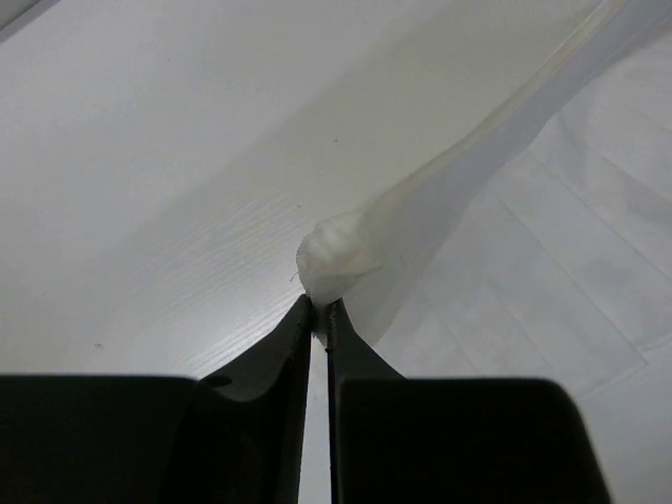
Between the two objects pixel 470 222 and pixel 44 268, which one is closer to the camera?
pixel 470 222

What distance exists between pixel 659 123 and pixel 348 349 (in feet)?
1.24

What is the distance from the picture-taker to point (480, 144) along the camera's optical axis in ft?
1.11

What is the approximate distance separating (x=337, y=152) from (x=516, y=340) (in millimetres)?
213

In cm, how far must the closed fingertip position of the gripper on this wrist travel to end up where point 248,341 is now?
21.8

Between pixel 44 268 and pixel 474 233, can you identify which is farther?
pixel 44 268

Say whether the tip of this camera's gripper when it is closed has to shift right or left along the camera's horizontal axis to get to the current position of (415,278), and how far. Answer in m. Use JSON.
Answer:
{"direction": "right", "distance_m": 0.071}

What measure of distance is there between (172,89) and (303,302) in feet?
1.01

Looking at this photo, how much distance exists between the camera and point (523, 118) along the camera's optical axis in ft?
1.10

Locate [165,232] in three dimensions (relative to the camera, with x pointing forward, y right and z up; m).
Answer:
(0.356, -0.148, 0.020)

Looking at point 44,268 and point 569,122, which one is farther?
point 44,268

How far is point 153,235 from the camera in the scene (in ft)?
1.17

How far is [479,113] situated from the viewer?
34.1 cm

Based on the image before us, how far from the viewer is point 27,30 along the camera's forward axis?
1.220ft

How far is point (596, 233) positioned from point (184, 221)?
0.34 metres

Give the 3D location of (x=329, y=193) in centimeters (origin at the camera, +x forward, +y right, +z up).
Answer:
(34.8, -0.6, 5.2)

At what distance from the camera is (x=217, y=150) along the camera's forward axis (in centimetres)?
35.6

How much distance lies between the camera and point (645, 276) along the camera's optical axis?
0.33 metres

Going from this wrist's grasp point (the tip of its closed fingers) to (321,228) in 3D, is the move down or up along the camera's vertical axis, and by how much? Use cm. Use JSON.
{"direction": "up", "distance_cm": 3.9}

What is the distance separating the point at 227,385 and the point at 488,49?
36.7 cm

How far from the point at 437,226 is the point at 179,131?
23.7cm

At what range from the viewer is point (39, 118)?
0.37 m

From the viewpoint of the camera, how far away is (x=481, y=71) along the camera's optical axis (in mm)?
343

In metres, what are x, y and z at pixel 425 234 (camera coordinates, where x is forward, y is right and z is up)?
(0.341, 0.074, 0.018)

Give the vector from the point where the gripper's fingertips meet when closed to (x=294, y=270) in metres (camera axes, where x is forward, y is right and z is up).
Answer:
(0.198, -0.029, 0.005)
